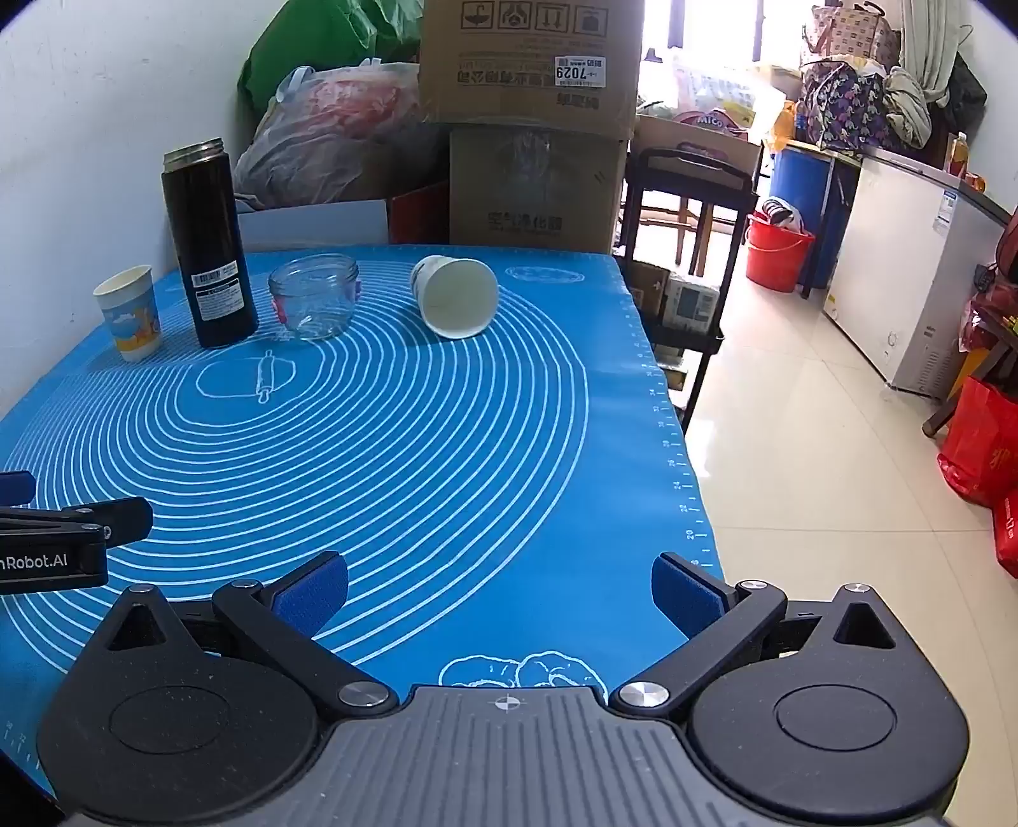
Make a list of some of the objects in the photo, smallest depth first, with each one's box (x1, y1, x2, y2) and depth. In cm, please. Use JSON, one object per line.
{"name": "black bottle", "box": [162, 139, 258, 348], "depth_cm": 29.2}
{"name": "paper cup", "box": [94, 266, 162, 363], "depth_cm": 33.2}
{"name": "clear glass jar", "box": [268, 253, 359, 340], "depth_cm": 36.6}
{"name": "paper cup", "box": [410, 255, 498, 339], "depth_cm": 37.9}
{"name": "cardboard box", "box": [419, 0, 644, 140], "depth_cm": 41.0}
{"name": "cardboard box", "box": [631, 115, 762, 187], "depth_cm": 56.4}
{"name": "white plastic bag", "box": [234, 63, 443, 208], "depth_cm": 57.0}
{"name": "black rolling cart", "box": [622, 148, 757, 432], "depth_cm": 58.0}
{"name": "cardboard box", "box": [449, 126, 625, 253], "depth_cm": 60.0}
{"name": "cardboard box", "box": [237, 181, 449, 252], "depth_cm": 64.5}
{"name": "cardboard box", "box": [615, 256, 670, 317], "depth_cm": 72.1}
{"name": "blue barrel", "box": [769, 144, 860, 288], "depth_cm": 169.4}
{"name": "red bucket", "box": [746, 213, 815, 293], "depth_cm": 179.9}

